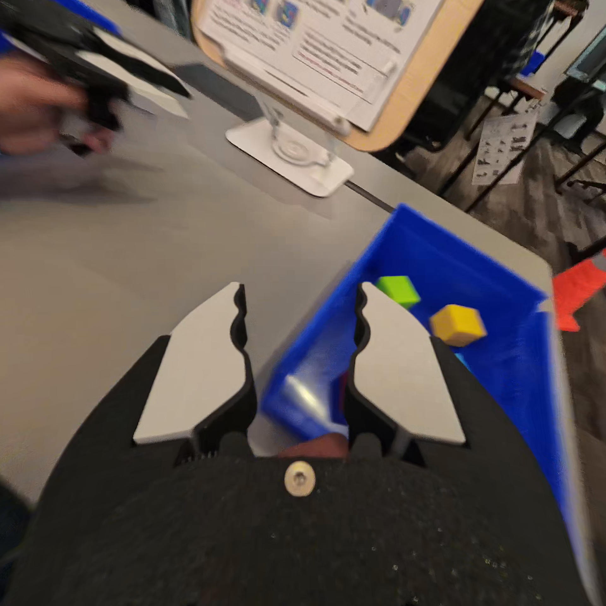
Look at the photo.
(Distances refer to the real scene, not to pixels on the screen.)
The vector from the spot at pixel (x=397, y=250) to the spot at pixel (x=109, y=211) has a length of 15.1 inches.
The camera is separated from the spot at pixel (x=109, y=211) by 12.6 inches.
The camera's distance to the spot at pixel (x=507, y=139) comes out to 68.8 inches.
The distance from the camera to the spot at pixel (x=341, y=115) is 13.6 inches.
